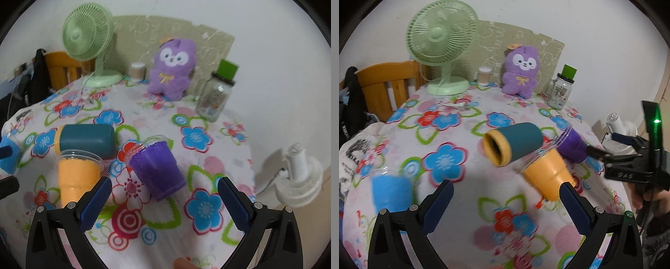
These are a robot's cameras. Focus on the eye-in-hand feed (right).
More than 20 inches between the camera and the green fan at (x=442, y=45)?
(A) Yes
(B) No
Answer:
(B)
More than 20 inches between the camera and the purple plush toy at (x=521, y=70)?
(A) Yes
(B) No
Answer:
(B)
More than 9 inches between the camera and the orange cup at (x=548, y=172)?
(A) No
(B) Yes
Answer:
(A)
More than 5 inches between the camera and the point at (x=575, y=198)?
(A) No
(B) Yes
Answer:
(A)
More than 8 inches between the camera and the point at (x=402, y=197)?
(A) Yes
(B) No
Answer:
(B)
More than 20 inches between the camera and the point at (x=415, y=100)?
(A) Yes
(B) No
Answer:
(B)
